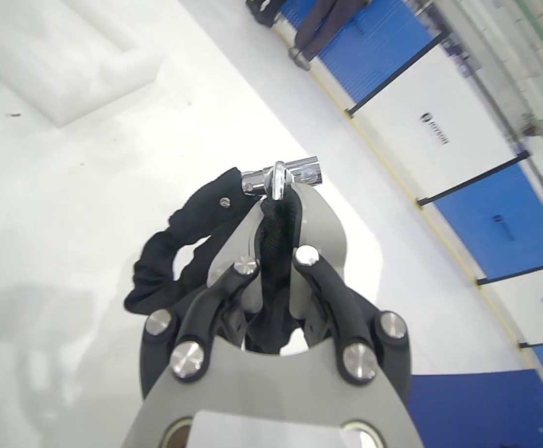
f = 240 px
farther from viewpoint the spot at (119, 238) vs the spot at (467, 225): spot at (467, 225)
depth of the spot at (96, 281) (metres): 0.2
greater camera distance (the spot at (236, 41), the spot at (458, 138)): spot at (458, 138)
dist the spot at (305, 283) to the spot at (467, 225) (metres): 3.7
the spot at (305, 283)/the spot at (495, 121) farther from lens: spot at (495, 121)
